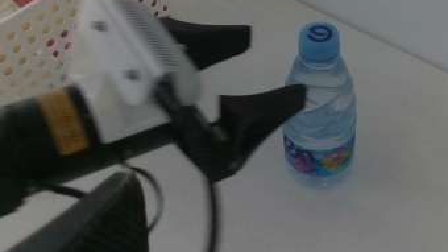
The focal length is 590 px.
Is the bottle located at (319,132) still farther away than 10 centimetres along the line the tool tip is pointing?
Yes
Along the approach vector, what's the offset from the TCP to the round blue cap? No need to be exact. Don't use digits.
Thirty-three centimetres
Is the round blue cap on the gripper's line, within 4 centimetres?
No
